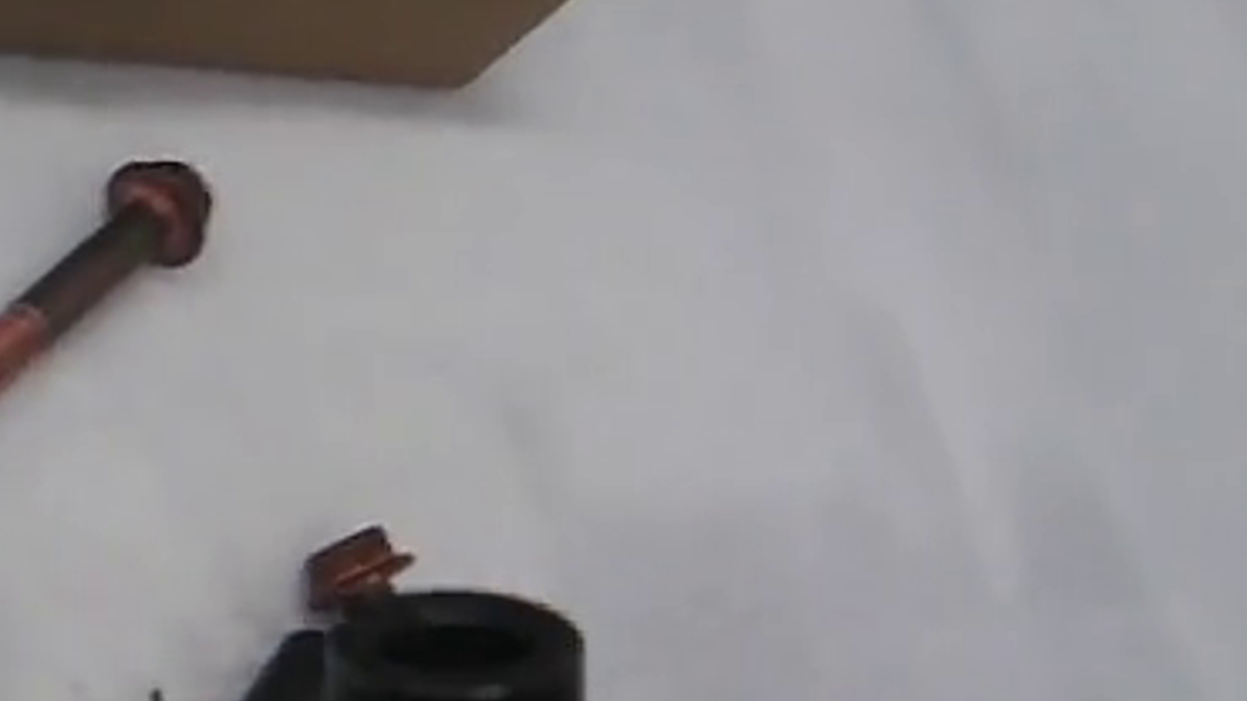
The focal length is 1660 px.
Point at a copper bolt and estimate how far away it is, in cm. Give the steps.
Pixel: (352, 571)
Opposite edges: (304, 588), (398, 552)
Size in the image = sqrt((398 - 304)**2 + (588 - 552)**2) = 101 px
Real size ~ 1.7 cm
Depth = focal length * real size / size in the image = 1660 * 1.7 / 101 = 27.9 cm
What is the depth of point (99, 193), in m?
0.29
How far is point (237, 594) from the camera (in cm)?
27.1
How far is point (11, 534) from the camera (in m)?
0.25
